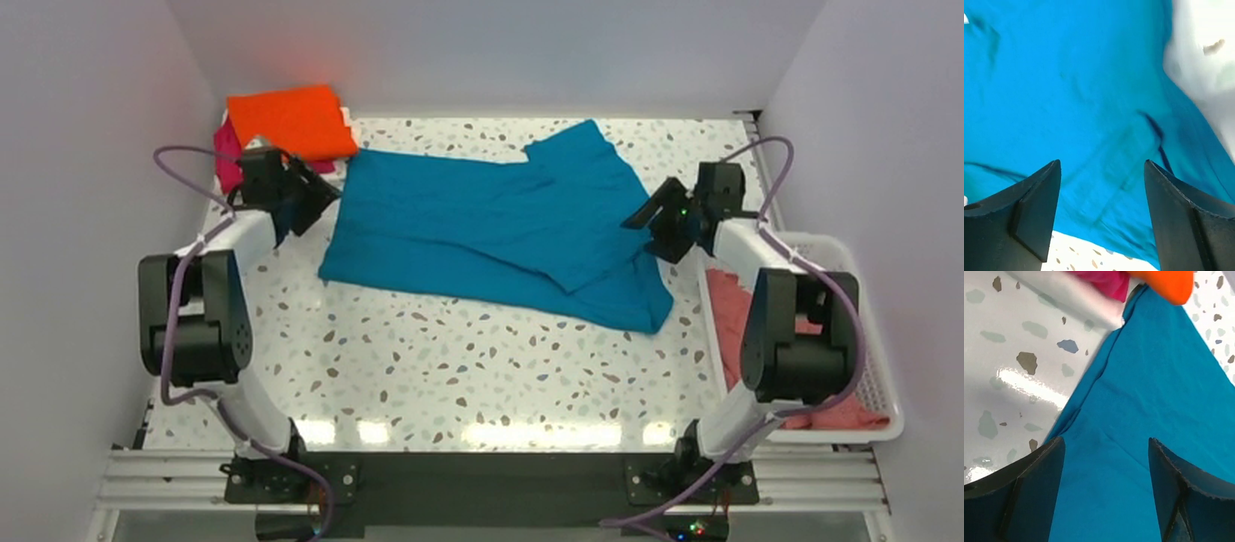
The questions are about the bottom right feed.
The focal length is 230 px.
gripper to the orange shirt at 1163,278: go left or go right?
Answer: From what I can see, right.
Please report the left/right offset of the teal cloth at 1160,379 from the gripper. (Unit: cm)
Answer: Estimate: 6.0 cm right.
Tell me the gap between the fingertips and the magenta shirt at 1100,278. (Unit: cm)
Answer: The gap is 11.7 cm.
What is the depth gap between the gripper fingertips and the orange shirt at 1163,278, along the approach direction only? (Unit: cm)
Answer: Roughly 10.2 cm ahead of the tips.
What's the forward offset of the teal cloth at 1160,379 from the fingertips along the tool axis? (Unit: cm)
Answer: It's 12.1 cm.
